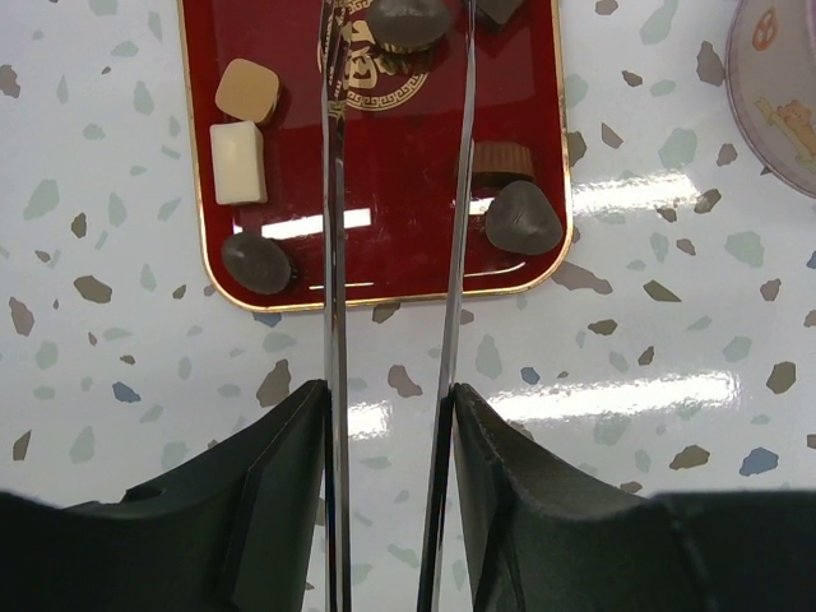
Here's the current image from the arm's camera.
**State whether the brown cube located at x=247, y=94 lies to the right or left of the red tray located at x=403, y=130 as seen in the image.**
left

**is the brown cube located at x=247, y=94 more than 0.013 meters across
True or false?**
true

